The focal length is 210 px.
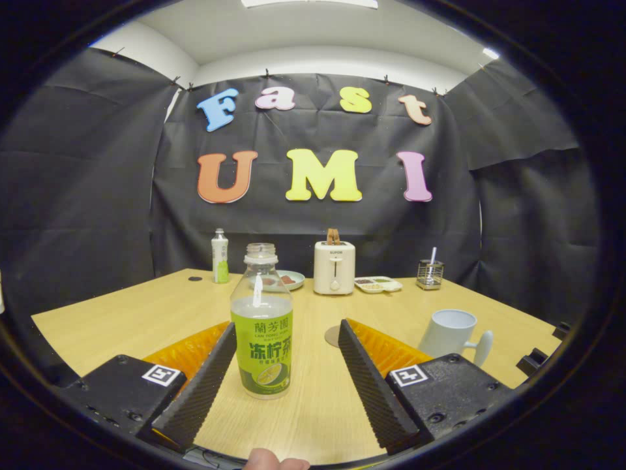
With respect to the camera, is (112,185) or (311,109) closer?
(112,185)

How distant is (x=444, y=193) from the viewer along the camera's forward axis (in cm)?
88.3

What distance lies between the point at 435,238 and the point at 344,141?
67.9cm

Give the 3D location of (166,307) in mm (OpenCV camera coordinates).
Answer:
(-343, 199, 382)

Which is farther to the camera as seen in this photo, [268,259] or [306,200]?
[306,200]

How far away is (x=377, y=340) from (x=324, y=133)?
1.02m

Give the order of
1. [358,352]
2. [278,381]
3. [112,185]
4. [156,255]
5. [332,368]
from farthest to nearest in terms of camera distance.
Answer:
[156,255] → [112,185] → [332,368] → [278,381] → [358,352]

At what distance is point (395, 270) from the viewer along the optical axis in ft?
2.88

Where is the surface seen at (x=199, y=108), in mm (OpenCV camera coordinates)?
(-627, -870, 879)

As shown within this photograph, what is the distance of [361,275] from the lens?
2.882ft

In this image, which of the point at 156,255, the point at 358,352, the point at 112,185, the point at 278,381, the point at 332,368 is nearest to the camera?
the point at 358,352

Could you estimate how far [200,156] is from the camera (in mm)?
875

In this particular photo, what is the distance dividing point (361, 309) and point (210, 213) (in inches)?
30.50

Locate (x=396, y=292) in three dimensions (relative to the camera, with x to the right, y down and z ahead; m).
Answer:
(0.277, 0.209, 0.619)

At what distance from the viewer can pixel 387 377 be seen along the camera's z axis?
0.07 m

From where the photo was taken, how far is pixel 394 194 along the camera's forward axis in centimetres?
88.8

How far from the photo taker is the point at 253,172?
89.3cm

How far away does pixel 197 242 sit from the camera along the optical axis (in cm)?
84.5

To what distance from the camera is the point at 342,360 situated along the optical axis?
256 millimetres

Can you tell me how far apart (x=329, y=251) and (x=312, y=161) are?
0.53 metres

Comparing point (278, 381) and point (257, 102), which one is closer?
point (278, 381)

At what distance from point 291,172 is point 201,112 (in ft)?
2.39

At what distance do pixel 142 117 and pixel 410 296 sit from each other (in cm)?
149.3
